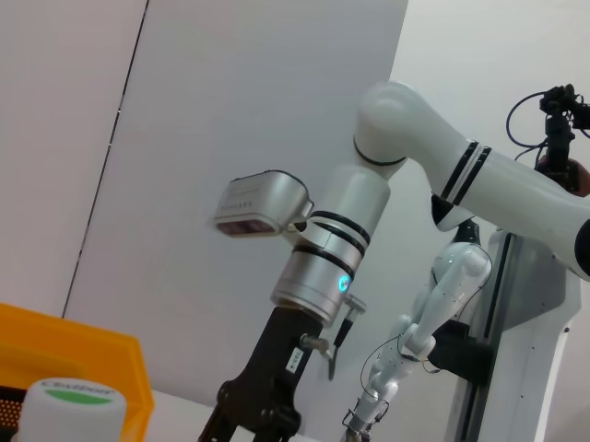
Prompt: distance from camera to the spot at (26, 133)?
Response: It's roughly 65.3 centimetres from the lens.

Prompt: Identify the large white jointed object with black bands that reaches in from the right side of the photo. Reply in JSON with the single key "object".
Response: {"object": "robot arm"}

Prompt: How far off is the spot @ (75, 405) from whoever took this picture?
Response: Somewhere near 17.4 centimetres.

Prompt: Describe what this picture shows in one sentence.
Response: A white robot arm with black bands and a silver camera mounted near its wrist reaches down in front of a pale wall, with an orange-yellow bin holding a white item with a green label at the lower left and more robotic equipment in the background on the right.

Prompt: Distance of the spot at (522, 350) from the lens?
Response: The camera is 181.8 centimetres from the spot at (522, 350).

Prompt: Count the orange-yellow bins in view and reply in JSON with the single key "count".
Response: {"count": 1}

Prompt: Give me the range from the camera to the spot at (571, 290).
Response: Estimated at 177.8 centimetres.

